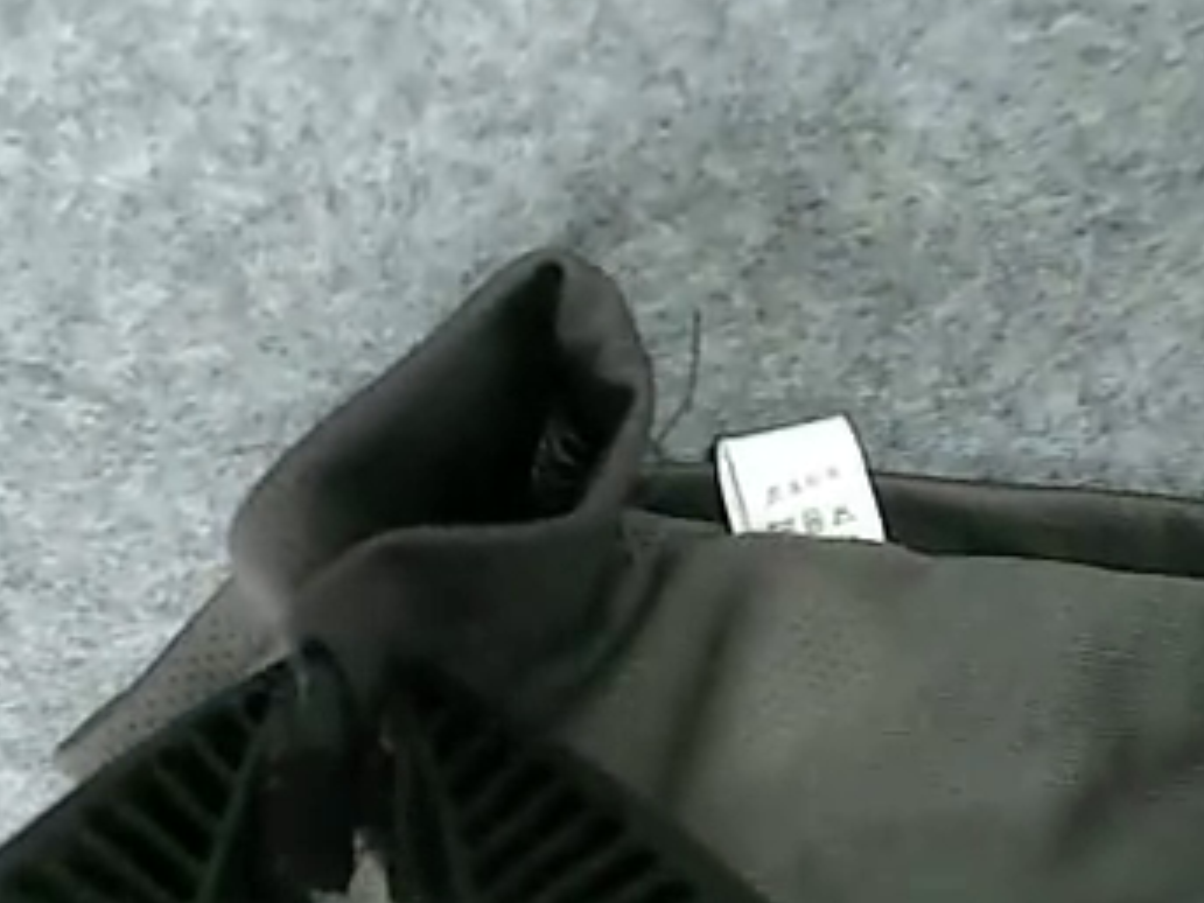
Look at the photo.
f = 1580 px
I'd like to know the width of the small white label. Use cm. Around 1.1 centimetres.
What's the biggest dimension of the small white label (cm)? Around 1.6 centimetres.
